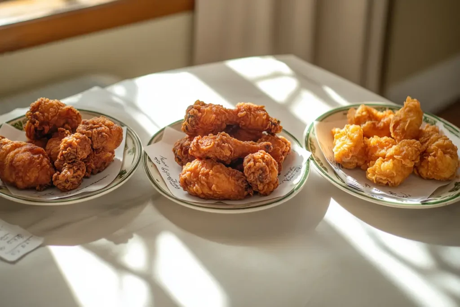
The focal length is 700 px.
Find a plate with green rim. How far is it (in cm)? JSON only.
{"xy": [218, 205], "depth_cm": 88.5}
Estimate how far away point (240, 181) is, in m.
0.894
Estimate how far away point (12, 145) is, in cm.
91.9
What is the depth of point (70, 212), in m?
0.905
